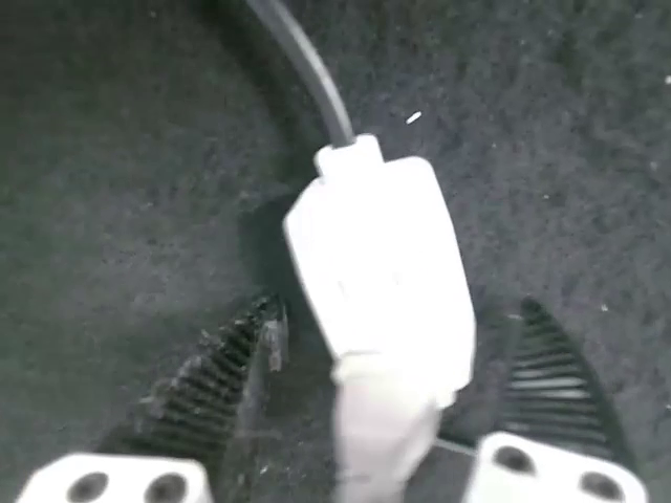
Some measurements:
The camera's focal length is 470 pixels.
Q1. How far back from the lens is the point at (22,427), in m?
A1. approximately 0.132 m

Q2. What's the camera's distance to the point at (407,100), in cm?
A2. approximately 10.3 cm

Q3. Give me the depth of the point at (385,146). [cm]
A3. approximately 10.7 cm

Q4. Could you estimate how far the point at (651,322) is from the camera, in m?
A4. approximately 0.137 m

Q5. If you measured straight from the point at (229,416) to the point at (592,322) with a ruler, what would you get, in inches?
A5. approximately 4.1 in

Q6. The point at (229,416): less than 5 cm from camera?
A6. no

